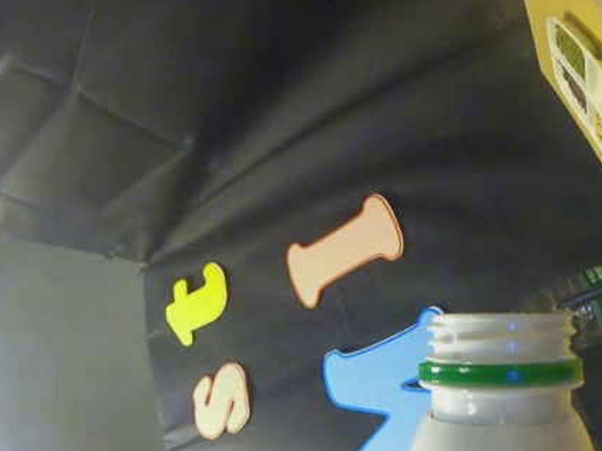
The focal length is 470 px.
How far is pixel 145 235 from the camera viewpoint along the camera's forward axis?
1.281 m

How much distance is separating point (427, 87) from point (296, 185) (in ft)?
1.219

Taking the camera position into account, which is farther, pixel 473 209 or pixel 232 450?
pixel 232 450

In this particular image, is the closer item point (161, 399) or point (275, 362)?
point (275, 362)

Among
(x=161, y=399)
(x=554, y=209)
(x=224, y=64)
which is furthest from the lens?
(x=161, y=399)

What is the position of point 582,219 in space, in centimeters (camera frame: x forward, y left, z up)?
(67.4, -45.5, 2.8)

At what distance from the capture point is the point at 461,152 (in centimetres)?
88.3

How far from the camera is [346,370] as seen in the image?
0.863 metres

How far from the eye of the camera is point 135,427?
1297mm

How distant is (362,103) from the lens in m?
0.958

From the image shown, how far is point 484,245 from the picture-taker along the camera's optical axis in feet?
2.529

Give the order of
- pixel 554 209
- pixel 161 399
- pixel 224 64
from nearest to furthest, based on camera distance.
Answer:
1. pixel 554 209
2. pixel 224 64
3. pixel 161 399

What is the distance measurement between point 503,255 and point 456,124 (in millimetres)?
339

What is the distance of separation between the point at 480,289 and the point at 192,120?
73.0 centimetres

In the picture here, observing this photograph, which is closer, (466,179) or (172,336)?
(466,179)

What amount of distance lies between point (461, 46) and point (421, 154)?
10.63 inches

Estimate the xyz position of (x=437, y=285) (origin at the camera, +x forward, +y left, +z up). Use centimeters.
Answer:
(80.0, -24.3, -12.2)

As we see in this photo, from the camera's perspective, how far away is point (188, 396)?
1.186 meters

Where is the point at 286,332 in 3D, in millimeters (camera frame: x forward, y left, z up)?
(1005, 36, -259)

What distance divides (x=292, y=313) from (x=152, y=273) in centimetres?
68.2

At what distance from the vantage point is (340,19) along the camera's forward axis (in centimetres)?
82.8

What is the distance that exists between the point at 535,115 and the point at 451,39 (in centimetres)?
24.5

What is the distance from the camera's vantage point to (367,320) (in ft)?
2.859
